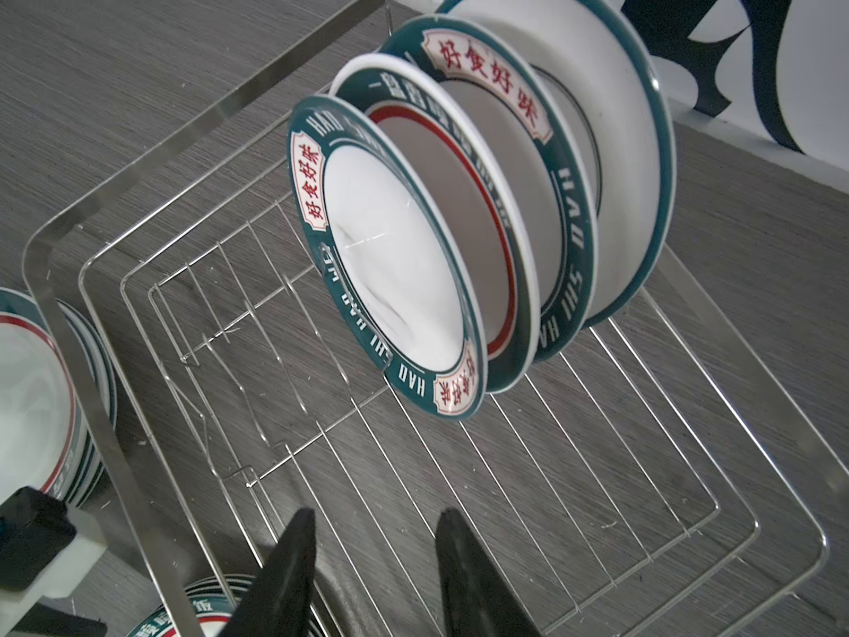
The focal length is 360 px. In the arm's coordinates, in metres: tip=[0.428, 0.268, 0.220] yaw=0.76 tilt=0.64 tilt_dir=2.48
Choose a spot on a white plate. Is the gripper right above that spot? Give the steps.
White plate: at (583, 49)
Going straight down, the gripper lands at: (404, 430)
Gap right in the picture: about 0.079 m
Gap up in the picture: about 0.154 m
Picture right, in the arm's axes = (cos(yaw), sin(yaw)) = (cos(0.76), sin(0.76)) = (0.725, 0.689)
Picture up, in the arm's axes = (-sin(yaw), cos(yaw)) = (-0.689, 0.725)
Move = gap right * picture right + gap up * picture up = 0.079 * (0.725, 0.689) + 0.154 * (-0.689, 0.725) = (-0.049, 0.166) m
New position = tip + move = (0.428, 0.268) + (-0.049, 0.166) = (0.379, 0.434) m
Length of the move = sqrt((-0.049)^2 + 0.166^2) = 0.173 m
Lined up (within 0.02 m)? 0.173 >= 0.02, so no
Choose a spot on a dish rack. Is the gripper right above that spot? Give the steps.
Dish rack: at (626, 496)
Going straight down, the gripper lands at: (404, 430)
Gap right in the picture: about 0.171 m
Gap up in the picture: about -0.045 m
Picture right, in the arm's axes = (cos(yaw), sin(yaw)) = (cos(0.76), sin(0.76)) = (0.725, 0.689)
Picture up, in the arm's axes = (-sin(yaw), cos(yaw)) = (-0.689, 0.725)
Move = gap right * picture right + gap up * picture up = 0.171 * (0.725, 0.689) + (-0.045) * (-0.689, 0.725) = (0.155, 0.085) m
New position = tip + move = (0.428, 0.268) + (0.155, 0.085) = (0.583, 0.353) m
Length of the move = sqrt(0.155^2 + 0.085^2) = 0.177 m
Lined up (within 0.02 m)? 0.177 >= 0.02, so no
